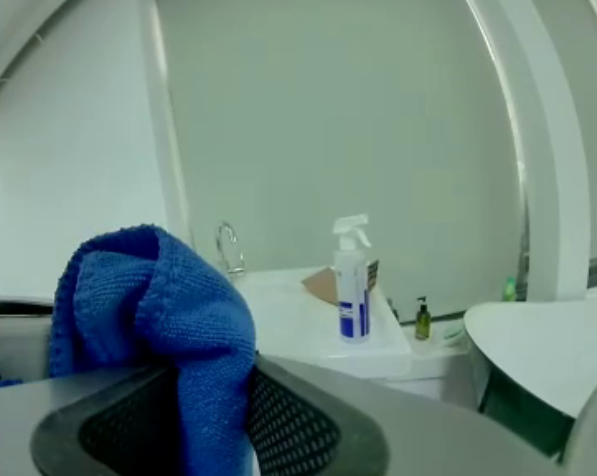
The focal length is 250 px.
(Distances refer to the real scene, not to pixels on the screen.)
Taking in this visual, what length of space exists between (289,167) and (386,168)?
15.46 inches

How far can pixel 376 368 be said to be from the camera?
40.7 centimetres

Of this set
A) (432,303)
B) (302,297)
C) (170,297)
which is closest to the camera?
(170,297)

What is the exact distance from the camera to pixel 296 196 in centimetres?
105.5

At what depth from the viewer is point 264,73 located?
3.192ft

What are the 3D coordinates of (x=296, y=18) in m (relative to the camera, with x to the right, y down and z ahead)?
(0.058, -0.968, 0.920)

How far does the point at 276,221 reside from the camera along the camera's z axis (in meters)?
1.078

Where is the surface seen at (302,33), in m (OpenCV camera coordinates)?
(0.076, -0.884, 0.933)

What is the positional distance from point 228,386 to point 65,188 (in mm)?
1616

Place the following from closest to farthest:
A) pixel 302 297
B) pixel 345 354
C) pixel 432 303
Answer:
pixel 345 354
pixel 302 297
pixel 432 303

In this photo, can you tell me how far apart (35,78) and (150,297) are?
88.72 inches

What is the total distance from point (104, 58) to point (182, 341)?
5.155ft

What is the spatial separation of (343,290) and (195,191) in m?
0.873

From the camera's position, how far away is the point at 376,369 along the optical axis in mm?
407

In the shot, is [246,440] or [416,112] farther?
[416,112]

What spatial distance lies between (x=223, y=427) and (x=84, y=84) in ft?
5.430

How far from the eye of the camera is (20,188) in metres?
1.053

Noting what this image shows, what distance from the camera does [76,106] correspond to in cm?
91.3

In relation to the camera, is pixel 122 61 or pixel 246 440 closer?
pixel 246 440

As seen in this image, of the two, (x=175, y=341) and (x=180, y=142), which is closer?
(x=175, y=341)

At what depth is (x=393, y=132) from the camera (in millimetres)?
988

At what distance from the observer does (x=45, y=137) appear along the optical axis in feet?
3.161

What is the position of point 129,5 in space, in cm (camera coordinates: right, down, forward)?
(-77.6, -126.0, 80.0)
